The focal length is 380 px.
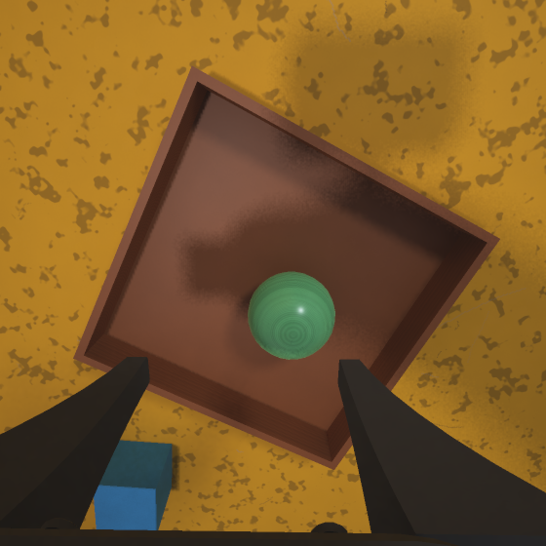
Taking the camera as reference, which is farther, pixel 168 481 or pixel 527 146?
pixel 168 481

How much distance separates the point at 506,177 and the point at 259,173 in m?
0.13

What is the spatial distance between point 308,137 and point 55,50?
128 mm

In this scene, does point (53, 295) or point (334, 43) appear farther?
point (53, 295)

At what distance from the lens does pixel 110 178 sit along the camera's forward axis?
0.20 m

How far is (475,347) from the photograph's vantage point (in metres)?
0.23

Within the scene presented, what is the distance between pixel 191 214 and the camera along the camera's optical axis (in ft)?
0.66

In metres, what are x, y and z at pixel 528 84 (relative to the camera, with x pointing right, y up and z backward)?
(0.123, 0.091, -0.183)

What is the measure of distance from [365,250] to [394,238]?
0.054 ft

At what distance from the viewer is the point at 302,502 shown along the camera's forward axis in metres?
0.26

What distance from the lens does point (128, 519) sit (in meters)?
0.22

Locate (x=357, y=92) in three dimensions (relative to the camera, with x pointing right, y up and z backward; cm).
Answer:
(4.1, 8.7, -18.5)

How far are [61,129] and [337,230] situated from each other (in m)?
0.15

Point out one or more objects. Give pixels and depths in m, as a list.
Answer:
- tray (254, 227): 0.202 m
- cube (135, 487): 0.216 m
- ball (292, 315): 0.172 m

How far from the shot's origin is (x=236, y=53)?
0.590 ft

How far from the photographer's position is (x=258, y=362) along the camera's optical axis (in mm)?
227

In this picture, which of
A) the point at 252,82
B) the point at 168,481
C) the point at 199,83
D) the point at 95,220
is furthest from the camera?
the point at 168,481

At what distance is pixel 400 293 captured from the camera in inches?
8.39
